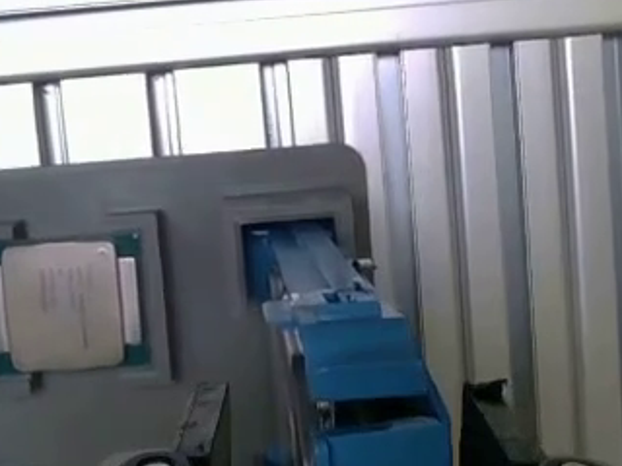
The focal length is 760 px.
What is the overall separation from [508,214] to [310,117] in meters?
0.079

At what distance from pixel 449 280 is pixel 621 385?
0.075m

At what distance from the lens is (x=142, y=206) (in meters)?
0.256

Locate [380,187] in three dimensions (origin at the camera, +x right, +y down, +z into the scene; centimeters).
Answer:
(2.4, -1.6, 26.9)

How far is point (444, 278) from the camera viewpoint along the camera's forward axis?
0.275 metres

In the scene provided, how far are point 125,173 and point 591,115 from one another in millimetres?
164

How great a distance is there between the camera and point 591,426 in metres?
0.287

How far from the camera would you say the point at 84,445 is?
269 millimetres

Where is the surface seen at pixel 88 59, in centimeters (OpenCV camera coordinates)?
(-7.7, -6.0, 25.6)

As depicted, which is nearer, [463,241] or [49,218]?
[49,218]

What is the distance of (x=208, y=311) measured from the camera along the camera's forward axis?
26.2 cm

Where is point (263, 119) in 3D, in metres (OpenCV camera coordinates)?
(-0.017, -0.040, 0.263)

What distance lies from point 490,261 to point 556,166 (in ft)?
0.135

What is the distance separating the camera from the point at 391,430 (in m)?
0.114

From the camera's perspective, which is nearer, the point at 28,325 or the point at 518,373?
the point at 28,325

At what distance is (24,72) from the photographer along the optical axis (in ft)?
0.839

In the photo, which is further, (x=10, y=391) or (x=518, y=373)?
(x=518, y=373)

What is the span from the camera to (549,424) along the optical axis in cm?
28.6

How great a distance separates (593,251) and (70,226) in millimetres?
184

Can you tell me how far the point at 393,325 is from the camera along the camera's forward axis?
12.5 cm

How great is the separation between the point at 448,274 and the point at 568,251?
45mm
